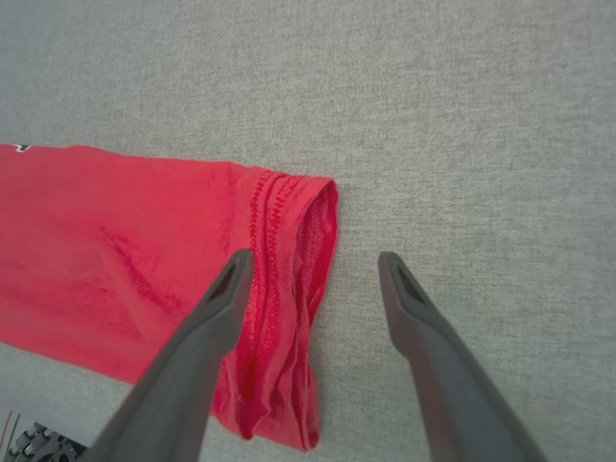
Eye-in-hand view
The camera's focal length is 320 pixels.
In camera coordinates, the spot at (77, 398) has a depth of 20.9 centimeters.
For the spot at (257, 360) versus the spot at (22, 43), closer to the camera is the spot at (257, 360).
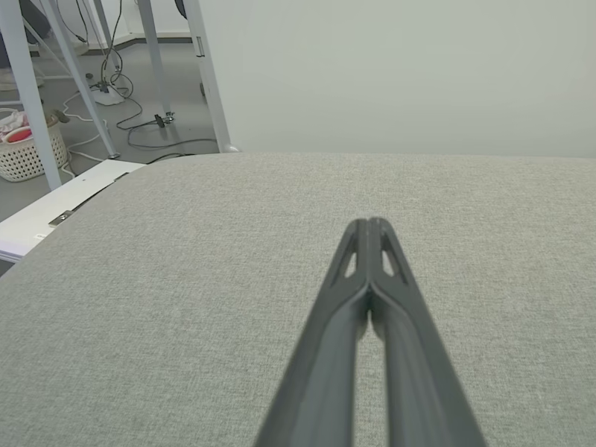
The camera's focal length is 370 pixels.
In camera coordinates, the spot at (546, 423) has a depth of 18.2 centimeters.
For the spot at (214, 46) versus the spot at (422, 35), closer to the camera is the spot at (422, 35).
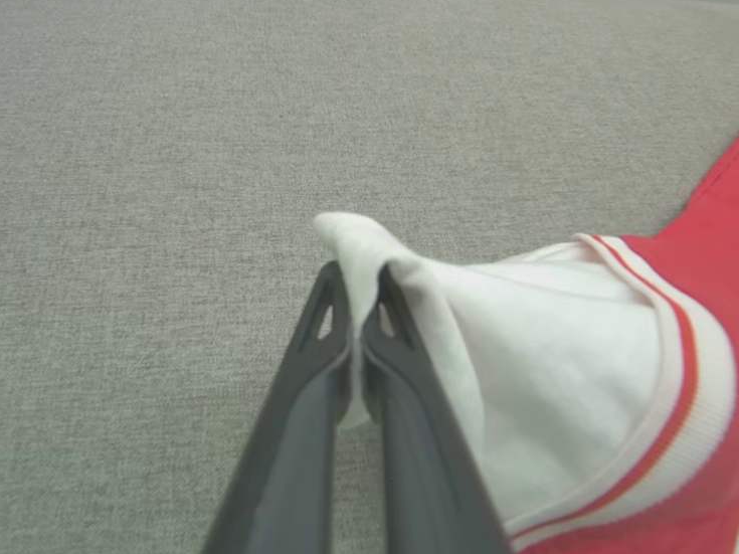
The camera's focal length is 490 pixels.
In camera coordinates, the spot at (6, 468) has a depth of 13.2 centimeters.
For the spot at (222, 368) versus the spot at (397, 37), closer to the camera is the spot at (222, 368).
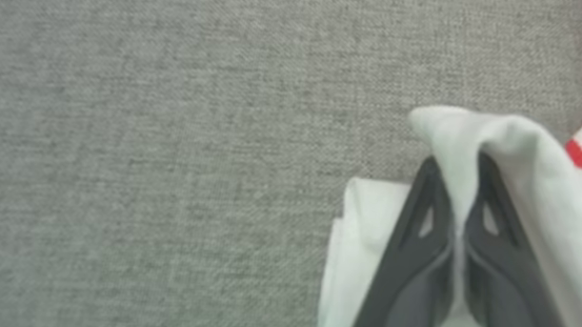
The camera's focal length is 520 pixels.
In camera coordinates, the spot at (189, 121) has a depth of 12.4 centimeters.
